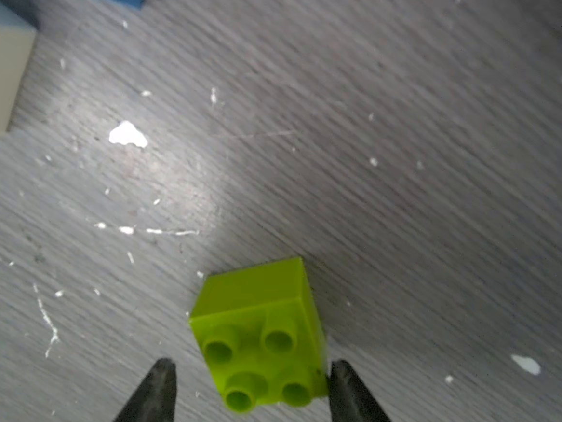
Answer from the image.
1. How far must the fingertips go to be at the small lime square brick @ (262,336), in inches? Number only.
0.9
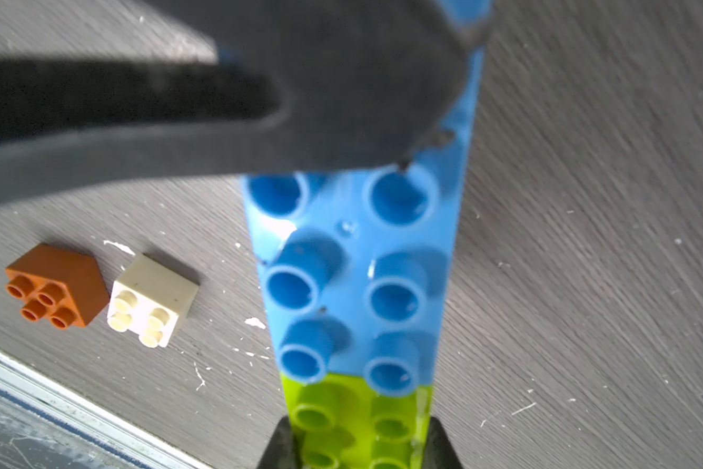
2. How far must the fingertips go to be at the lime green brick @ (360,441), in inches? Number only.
0.7
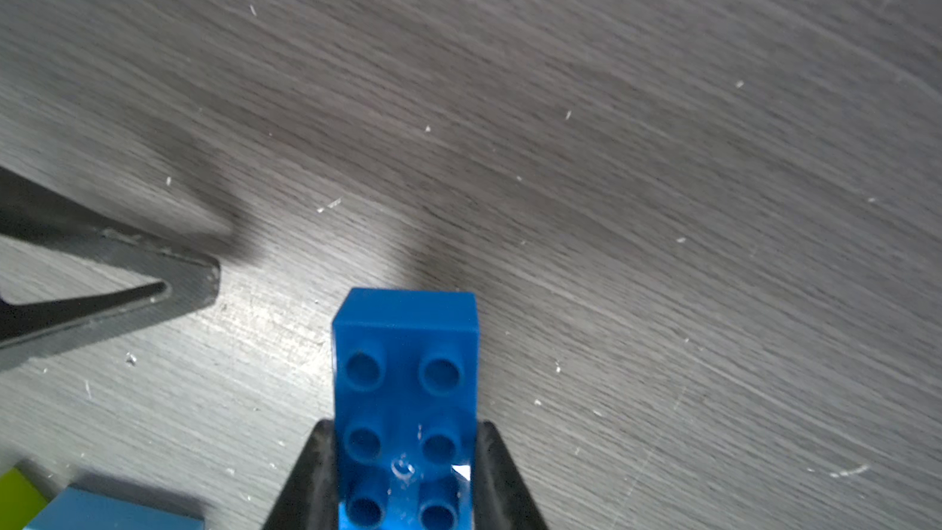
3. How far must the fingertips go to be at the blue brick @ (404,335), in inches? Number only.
1.3
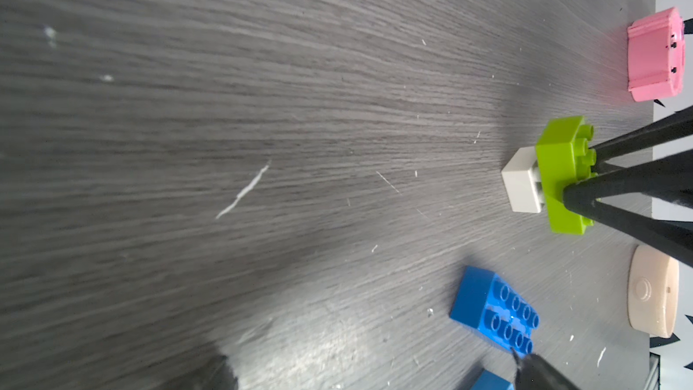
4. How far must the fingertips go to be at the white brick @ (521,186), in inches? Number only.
6.0
